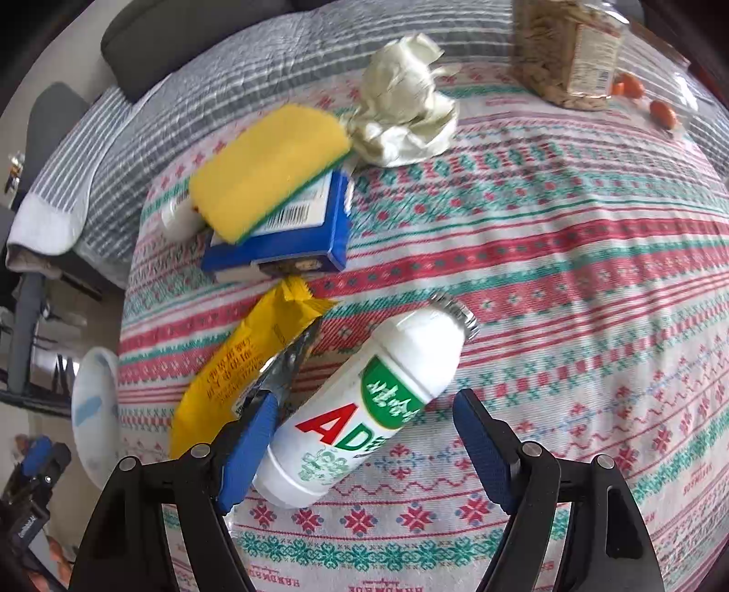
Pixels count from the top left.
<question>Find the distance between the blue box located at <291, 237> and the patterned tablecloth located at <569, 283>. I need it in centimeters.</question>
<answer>The estimated distance from the patterned tablecloth located at <569, 283> to the blue box located at <291, 237> is 14.8 cm.</answer>
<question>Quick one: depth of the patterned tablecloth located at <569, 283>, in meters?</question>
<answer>In this image, the depth of the patterned tablecloth located at <569, 283> is roughly 0.119 m.</answer>
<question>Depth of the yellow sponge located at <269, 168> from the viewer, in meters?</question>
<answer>The yellow sponge located at <269, 168> appears at a camera distance of 0.120 m.</answer>
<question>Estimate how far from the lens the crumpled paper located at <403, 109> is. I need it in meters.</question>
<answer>Seen from the camera, the crumpled paper located at <403, 109> lies at a depth of 0.132 m.</answer>
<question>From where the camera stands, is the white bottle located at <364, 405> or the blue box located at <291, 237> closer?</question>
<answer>In this photo, of the white bottle located at <364, 405> and the blue box located at <291, 237>, the one closer to the camera is the white bottle.</answer>
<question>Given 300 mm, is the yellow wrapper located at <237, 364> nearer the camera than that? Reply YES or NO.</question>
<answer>YES.</answer>
